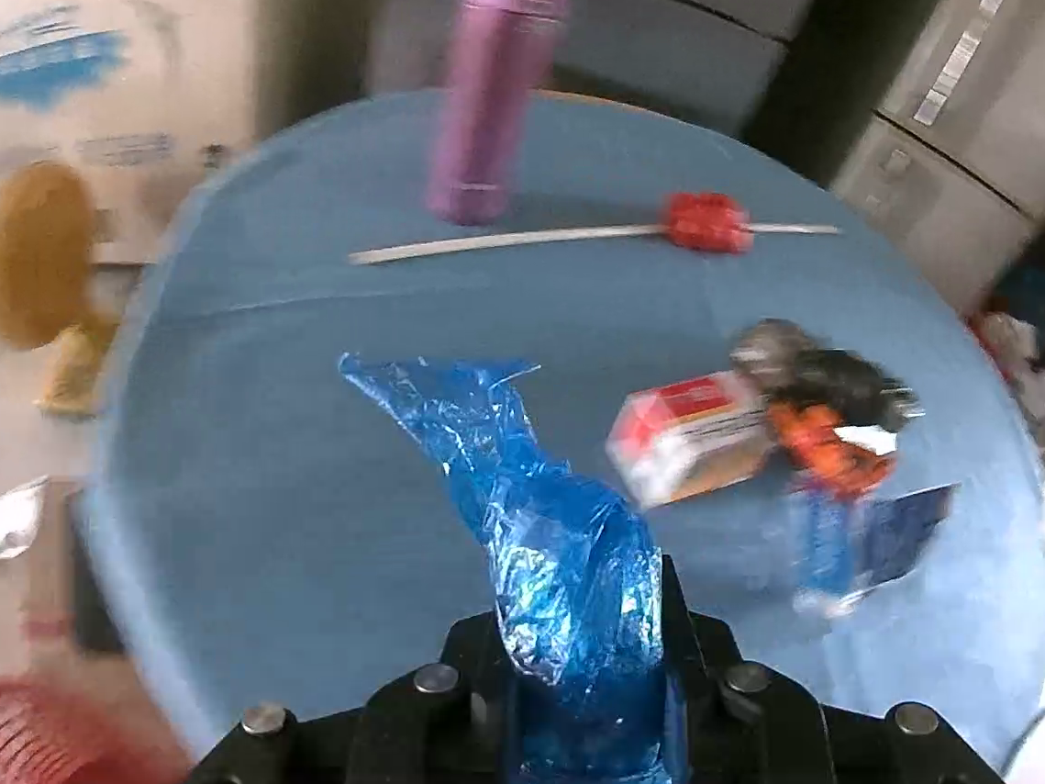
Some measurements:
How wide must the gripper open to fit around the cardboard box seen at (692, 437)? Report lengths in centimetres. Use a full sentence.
A grasp on the cardboard box seen at (692, 437) requires a jaw opening of about 6.2cm.
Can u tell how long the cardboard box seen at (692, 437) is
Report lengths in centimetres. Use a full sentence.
At its longest, the cardboard box seen at (692, 437) measures roughly 9.0cm.
